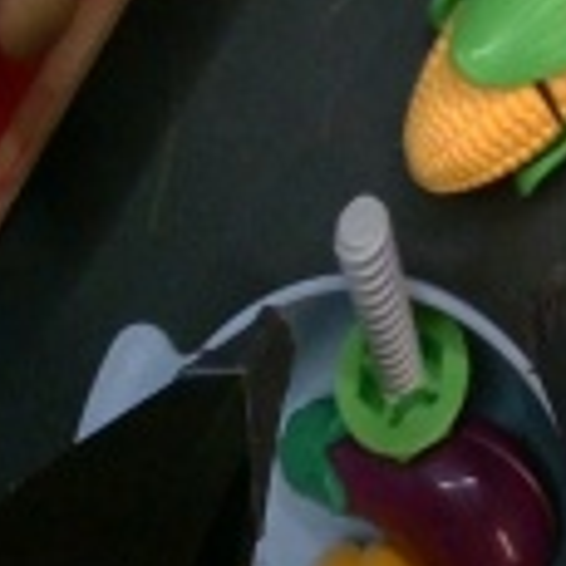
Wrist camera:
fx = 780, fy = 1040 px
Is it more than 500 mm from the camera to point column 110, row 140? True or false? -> False.
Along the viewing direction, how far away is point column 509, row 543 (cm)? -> 19.3 cm.
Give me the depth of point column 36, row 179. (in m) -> 0.253 m.
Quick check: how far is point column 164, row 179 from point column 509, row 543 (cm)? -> 12.6 cm.
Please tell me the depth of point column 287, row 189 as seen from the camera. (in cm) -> 22.9 cm.
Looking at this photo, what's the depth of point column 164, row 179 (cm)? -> 23.9 cm.
